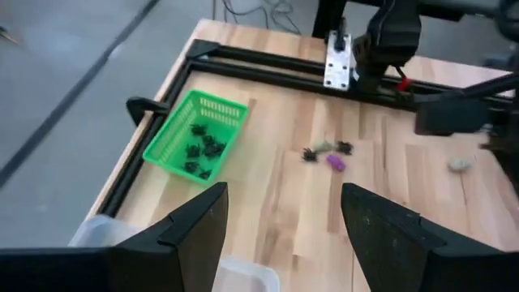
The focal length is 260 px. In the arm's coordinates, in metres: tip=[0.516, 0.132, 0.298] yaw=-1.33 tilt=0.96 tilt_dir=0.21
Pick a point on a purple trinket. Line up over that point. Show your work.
Purple trinket: pixel (334, 161)
Spot straight below the gripper: (265, 283)
Error right in the image ≈ 0.122 m
Error up in the image ≈ 0.194 m
Image right, in the arm's axes = (cos(yaw), sin(yaw)) = (cos(-1.33), sin(-1.33)) = (0.238, -0.971)
Image up, in the arm's axes = (-sin(yaw), cos(yaw)) = (0.971, 0.238)
Move = error right × image right + error up × image up = 0.122 × (0.238, -0.971) + 0.194 × (0.971, 0.238) = (0.217, -0.072) m
Target = tip + move = (0.516, 0.132) + (0.217, -0.072) = (0.733, 0.060) m
Distance to move = √(0.217² + (-0.072)²) = 0.229 m
Lined up before the move (within 0.02 m)? 0.229 ≥ 0.02, so no
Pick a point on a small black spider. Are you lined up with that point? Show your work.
Small black spider: pixel (309, 154)
Spot straight below the gripper: (265, 283)
Error right in the image ≈ 0.081 m
Error up in the image ≈ 0.210 m
Image right, in the arm's axes = (cos(yaw), sin(yaw)) = (cos(-1.33), sin(-1.33)) = (0.238, -0.971)
Image up, in the arm's axes = (-sin(yaw), cos(yaw)) = (0.971, 0.238)
Move = error right × image right + error up × image up = 0.081 × (0.238, -0.971) + 0.210 × (0.971, 0.238) = (0.223, -0.029) m
Target = tip + move = (0.516, 0.132) + (0.223, -0.029) = (0.739, 0.103) m
Distance to move = √(0.223² + (-0.029)²) = 0.225 m
Lined up (within 0.02 m)? 0.225 ≥ 0.02, so no
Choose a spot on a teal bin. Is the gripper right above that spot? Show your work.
Teal bin: pixel (206, 109)
Spot straight below the gripper: (265, 283)
Error right in the image ≈ -0.104 m
Error up in the image ≈ 0.288 m
Image right, in the arm's axes = (cos(yaw), sin(yaw)) = (cos(-1.33), sin(-1.33)) = (0.238, -0.971)
Image up, in the arm's axes = (-sin(yaw), cos(yaw)) = (0.971, 0.238)
Move = error right × image right + error up × image up = -0.104 × (0.238, -0.971) + 0.288 × (0.971, 0.238) = (0.255, 0.170) m
Target = tip + move = (0.516, 0.132) + (0.255, 0.170) = (0.771, 0.302) m
Distance to move = √(0.255² + 0.170²) = 0.306 m
Lined up (within 0.02 m)? 0.306 ≥ 0.02, so no
